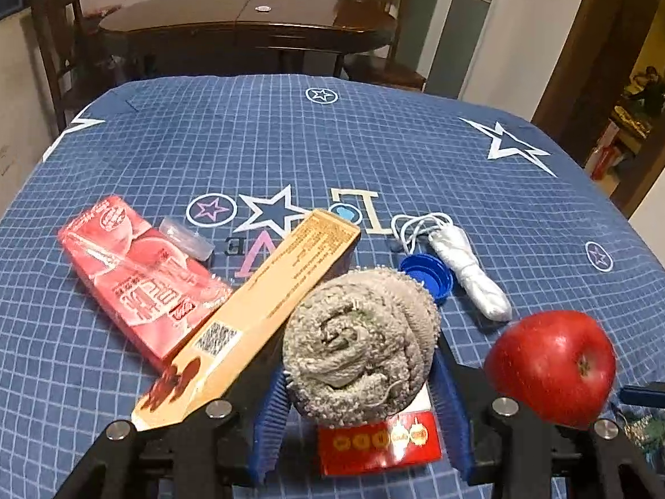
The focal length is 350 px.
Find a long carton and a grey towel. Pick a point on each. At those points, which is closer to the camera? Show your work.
Long carton: pixel (314, 253), depth ≈ 16.7 cm
Grey towel: pixel (361, 338), depth ≈ 9.6 cm
Depths: 9.6 < 16.7
Answer: grey towel
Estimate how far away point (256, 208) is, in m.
0.259
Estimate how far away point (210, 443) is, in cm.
6.2
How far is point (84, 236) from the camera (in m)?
0.168
